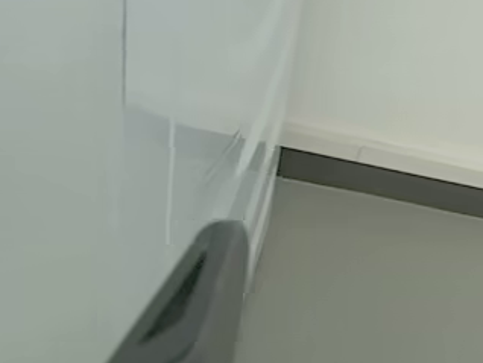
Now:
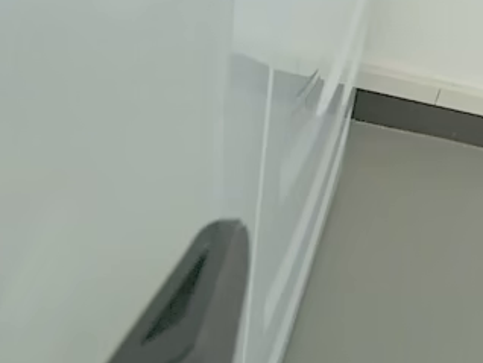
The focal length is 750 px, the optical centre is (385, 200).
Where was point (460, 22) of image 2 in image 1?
[381, 83]
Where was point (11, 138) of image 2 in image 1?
out of view
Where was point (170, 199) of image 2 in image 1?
[73, 282]
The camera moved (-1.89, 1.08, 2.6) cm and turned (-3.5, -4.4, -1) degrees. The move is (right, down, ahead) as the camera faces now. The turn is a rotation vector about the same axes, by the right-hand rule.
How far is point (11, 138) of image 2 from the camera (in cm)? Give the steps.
Match in image 1: out of view, so can't triangulate
Estimated depth ≈ 23.1 cm
